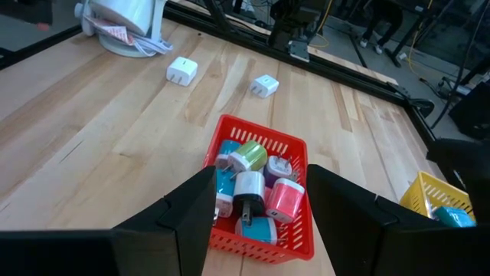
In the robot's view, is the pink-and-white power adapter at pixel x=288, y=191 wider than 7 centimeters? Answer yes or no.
No
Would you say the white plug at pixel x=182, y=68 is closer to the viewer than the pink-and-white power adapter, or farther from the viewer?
Farther
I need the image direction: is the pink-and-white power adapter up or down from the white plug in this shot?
Down
